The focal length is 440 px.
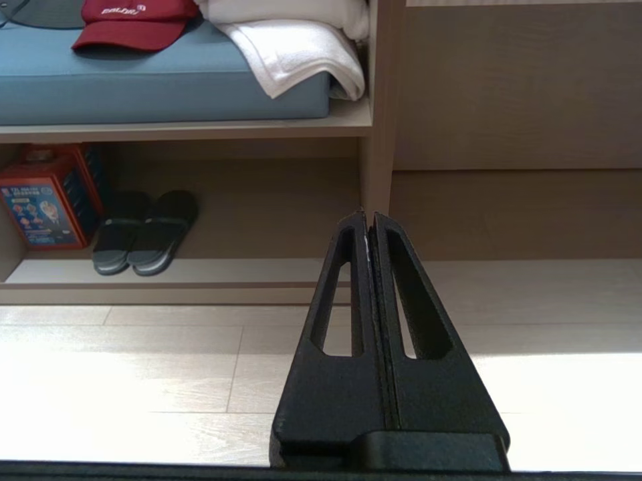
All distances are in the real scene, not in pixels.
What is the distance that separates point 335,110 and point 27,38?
549 mm

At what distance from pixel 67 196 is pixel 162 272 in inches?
10.26

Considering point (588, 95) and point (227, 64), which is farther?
point (588, 95)

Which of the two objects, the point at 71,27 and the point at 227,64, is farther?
the point at 71,27

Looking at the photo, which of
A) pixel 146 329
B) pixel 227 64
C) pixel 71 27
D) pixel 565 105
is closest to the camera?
pixel 227 64

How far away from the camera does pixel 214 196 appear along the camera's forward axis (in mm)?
1164

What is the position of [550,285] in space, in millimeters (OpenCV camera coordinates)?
(527, 104, 986)

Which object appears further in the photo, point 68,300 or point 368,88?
point 68,300

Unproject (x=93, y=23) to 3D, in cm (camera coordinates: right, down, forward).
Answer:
(-38.1, -36.6, 73.7)

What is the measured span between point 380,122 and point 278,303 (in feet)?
1.561

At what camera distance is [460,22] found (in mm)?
1063

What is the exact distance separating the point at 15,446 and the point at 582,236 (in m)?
1.306

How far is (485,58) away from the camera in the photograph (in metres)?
1.116

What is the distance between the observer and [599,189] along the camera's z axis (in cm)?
122.6

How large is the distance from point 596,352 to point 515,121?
2.203 ft

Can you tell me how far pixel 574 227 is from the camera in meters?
1.119

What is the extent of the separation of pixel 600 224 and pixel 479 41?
572 mm

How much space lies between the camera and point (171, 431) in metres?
0.773

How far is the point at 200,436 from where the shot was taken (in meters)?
0.764

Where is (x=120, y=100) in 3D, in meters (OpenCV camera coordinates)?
(-0.318, -0.223, 0.698)

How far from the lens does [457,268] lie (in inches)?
40.86

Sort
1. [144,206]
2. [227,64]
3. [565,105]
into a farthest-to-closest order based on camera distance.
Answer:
1. [565,105]
2. [144,206]
3. [227,64]

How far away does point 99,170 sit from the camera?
110.2 centimetres
